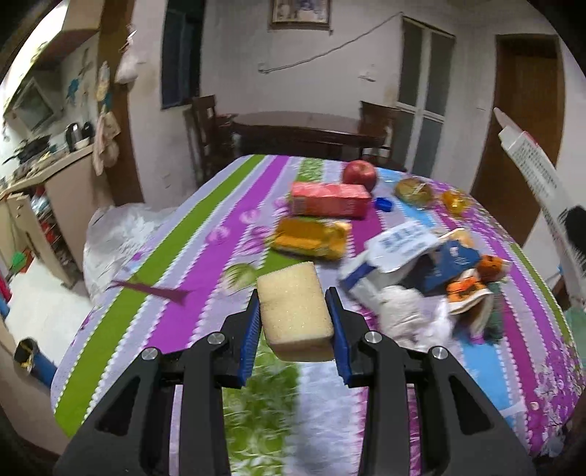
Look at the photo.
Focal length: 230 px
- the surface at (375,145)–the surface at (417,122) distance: 140 centimetres.
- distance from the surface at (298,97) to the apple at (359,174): 205 centimetres.
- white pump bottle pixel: White pump bottle not found.
